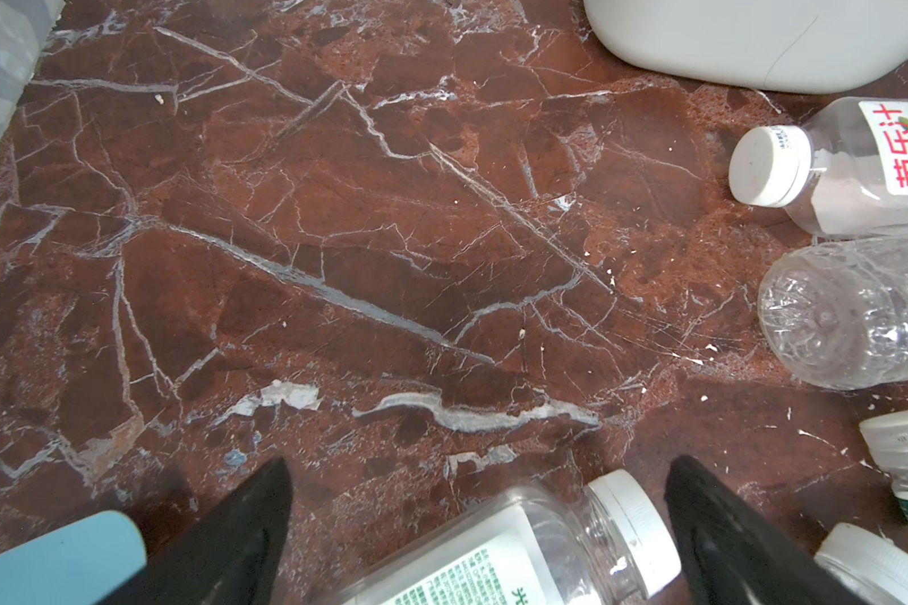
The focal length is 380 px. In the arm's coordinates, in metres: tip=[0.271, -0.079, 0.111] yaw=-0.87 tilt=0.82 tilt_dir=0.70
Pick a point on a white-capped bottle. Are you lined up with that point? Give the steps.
White-capped bottle: pixel (525, 544)
Spot straight below the gripper: (476, 450)
Error right in the image ≈ 0.019 m
Error up in the image ≈ -0.028 m
Image right, in the arm's axes = (cos(yaw), sin(yaw)) = (cos(-0.87), sin(-0.87)) = (0.645, -0.764)
Image up, in the arm's axes = (-sin(yaw), cos(yaw)) = (0.764, 0.645)
Move = error right × image right + error up × image up = 0.019 × (0.645, -0.764) + (-0.028) × (0.764, 0.645) = (-0.009, -0.033) m
Goal = tip + move = (0.271, -0.079) + (-0.009, -0.033) = (0.262, -0.112) m
Length of the move = √((-0.009)² + (-0.033)²) = 0.034 m
Lined up (within 0.02 m)? 0.034 ≥ 0.02, so no
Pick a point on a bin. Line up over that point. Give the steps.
Bin: pixel (763, 15)
Spot straight below the gripper: (476, 450)
Error right in the image ≈ 0.148 m
Error up in the image ≈ 0.193 m
Image right, in the arm's axes = (cos(yaw), sin(yaw)) = (cos(-0.87), sin(-0.87)) = (0.645, -0.764)
Image up, in the arm's axes = (-sin(yaw), cos(yaw)) = (0.764, 0.645)
Move = error right × image right + error up × image up = 0.148 × (0.645, -0.764) + 0.193 × (0.764, 0.645) = (0.243, 0.011) m
Goal = tip + move = (0.271, -0.079) + (0.243, 0.011) = (0.514, -0.068) m
Length of the move = √(0.243² + 0.011²) = 0.243 m
Already lined up (within 0.02 m)? 0.243 ≥ 0.02, so no
